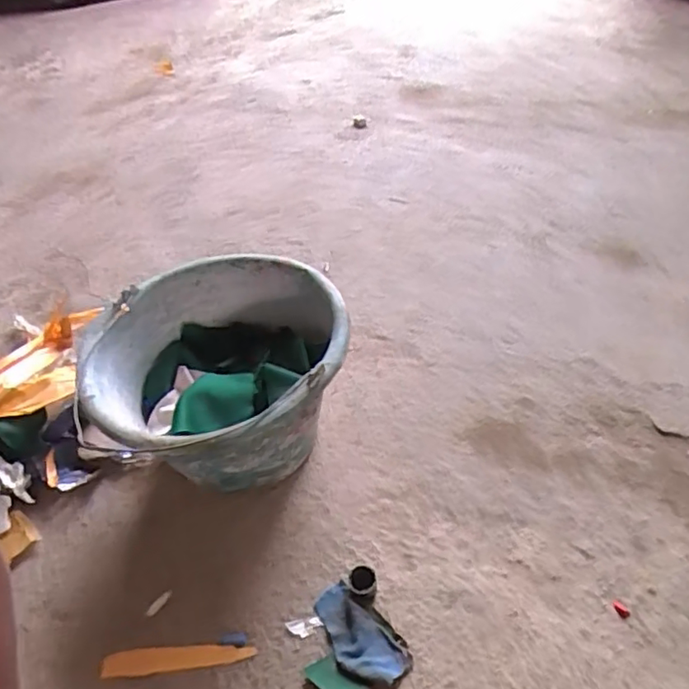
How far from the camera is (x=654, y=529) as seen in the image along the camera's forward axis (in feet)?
1.839

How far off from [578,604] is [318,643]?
0.231 m

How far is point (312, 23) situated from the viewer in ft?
6.419

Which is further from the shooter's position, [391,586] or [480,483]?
[480,483]

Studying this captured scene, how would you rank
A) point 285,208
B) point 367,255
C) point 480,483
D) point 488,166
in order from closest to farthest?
1. point 480,483
2. point 367,255
3. point 285,208
4. point 488,166

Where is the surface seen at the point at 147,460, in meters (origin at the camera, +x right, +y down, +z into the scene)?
(-0.216, 0.127, 0.640)

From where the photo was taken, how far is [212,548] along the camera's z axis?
57.8 centimetres

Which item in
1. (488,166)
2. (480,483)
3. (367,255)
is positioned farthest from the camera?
(488,166)

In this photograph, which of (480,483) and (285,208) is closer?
(480,483)

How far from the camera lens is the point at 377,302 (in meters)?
0.808

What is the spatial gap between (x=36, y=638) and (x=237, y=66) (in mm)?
1450

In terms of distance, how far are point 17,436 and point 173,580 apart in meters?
0.226

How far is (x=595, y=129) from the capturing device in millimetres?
1201

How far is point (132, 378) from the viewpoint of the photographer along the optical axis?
605 mm

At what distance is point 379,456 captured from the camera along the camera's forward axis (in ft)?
2.054

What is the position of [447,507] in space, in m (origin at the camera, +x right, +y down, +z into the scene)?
(0.103, 0.163, 0.585)

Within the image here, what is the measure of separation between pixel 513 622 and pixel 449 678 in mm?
73

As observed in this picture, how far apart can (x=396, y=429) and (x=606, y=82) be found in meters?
1.142

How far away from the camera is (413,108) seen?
1290 mm

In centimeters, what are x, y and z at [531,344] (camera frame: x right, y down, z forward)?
(23.3, 0.1, 73.1)

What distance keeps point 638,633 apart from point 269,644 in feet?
1.032

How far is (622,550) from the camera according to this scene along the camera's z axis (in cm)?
54.9

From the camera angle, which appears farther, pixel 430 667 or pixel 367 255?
pixel 367 255
